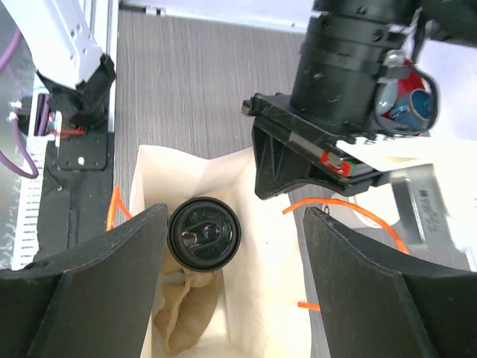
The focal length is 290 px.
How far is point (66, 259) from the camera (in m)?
0.08
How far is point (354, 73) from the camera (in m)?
0.17
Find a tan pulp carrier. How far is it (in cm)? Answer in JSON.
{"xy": [186, 309], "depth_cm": 42.3}
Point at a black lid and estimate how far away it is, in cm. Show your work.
Position in the image: (203, 233)
Opposite edges: (204, 197), (204, 272)
Size in pixels = 272 - 197 = 75 px
Real size ~ 8.7 cm
Depth = focal length * real size / size in pixels = 290 * 8.7 / 75 = 33.6 cm
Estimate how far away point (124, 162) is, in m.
0.49
